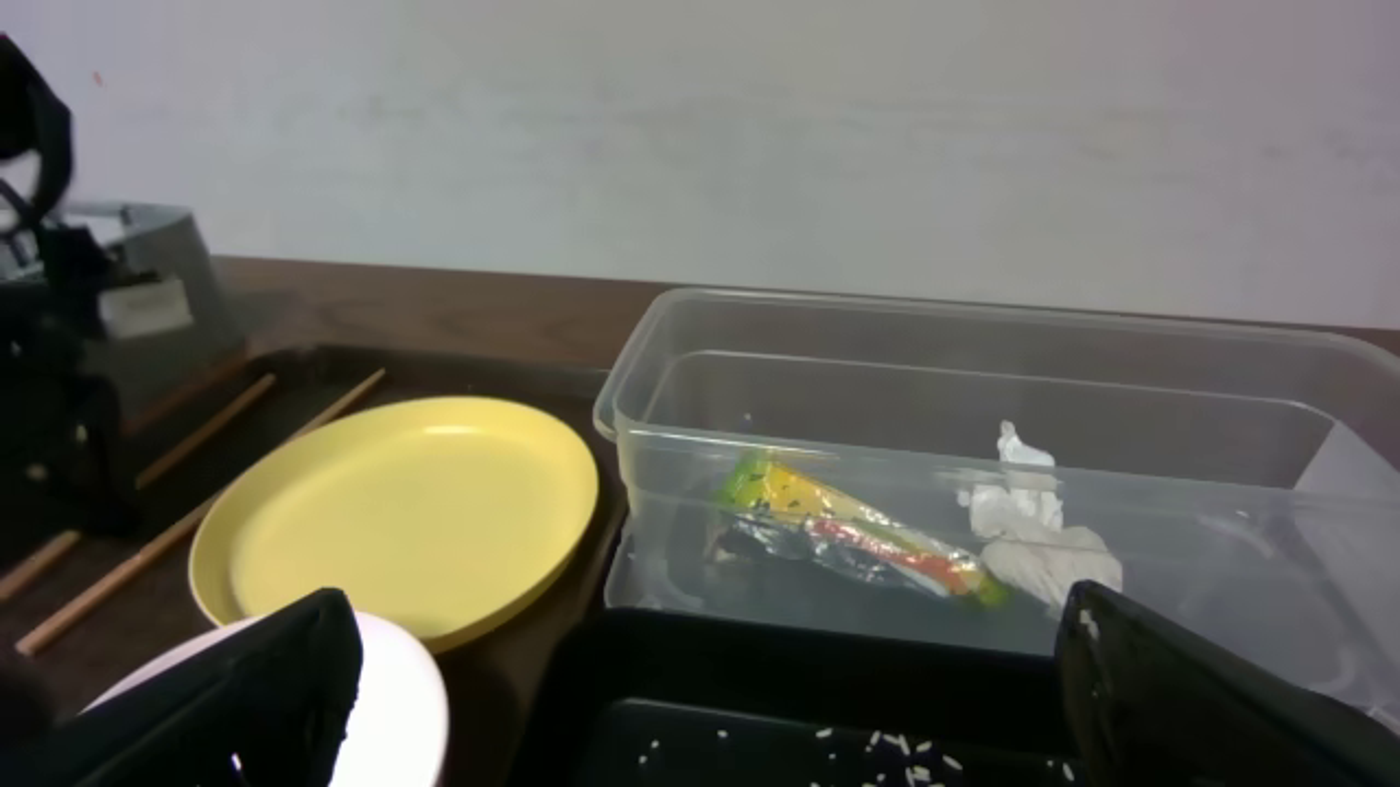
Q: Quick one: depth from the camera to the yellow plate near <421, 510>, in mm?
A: 362 mm
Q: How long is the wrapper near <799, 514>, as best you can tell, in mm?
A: 106 mm
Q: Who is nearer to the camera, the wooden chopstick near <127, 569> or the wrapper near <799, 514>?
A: the wrapper
